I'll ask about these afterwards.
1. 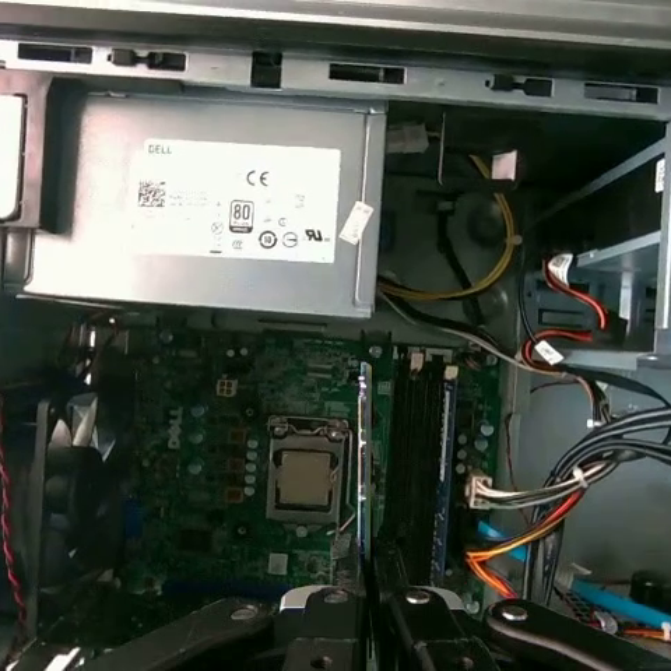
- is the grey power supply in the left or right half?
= left
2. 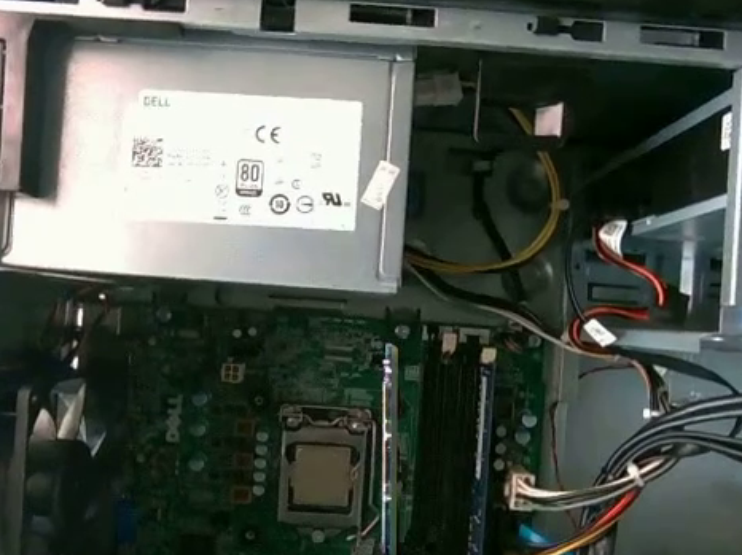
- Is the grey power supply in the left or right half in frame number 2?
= left
